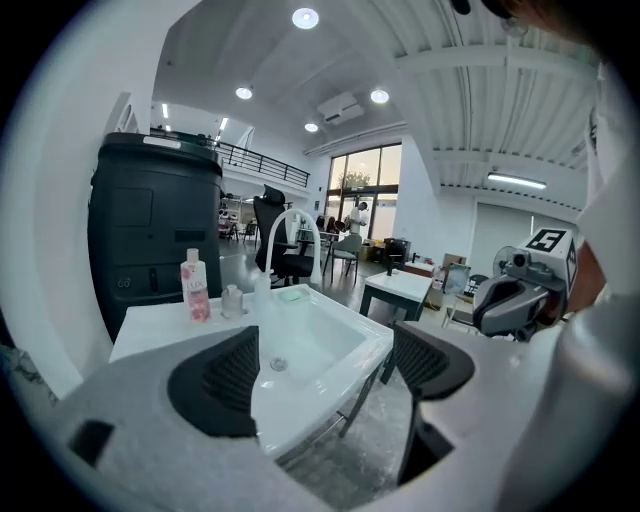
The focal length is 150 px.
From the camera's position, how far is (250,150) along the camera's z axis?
450.1 cm

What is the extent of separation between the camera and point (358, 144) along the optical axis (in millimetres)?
5014

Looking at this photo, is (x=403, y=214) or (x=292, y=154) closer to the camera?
(x=403, y=214)

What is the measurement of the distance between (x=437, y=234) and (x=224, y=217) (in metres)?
6.663

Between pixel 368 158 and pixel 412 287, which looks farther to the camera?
pixel 368 158

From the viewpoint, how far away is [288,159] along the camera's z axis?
5.761 metres

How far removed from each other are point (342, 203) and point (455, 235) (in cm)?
433.5

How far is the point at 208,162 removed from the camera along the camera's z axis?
1.418 feet

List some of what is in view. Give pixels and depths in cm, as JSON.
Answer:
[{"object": "bottle", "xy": [195, 289], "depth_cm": 32.3}]

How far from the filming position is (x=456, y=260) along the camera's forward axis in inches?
131.22

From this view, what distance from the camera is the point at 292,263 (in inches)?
55.56

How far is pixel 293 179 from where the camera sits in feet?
20.599

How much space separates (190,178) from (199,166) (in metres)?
0.059

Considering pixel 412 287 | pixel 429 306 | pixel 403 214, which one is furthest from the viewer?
pixel 403 214

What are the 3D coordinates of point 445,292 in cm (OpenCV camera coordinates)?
(338.7, 101.3, 345.7)

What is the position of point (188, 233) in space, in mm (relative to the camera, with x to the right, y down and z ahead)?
(-502, -84, 450)

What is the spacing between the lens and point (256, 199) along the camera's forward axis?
1256mm

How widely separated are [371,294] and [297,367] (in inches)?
29.27
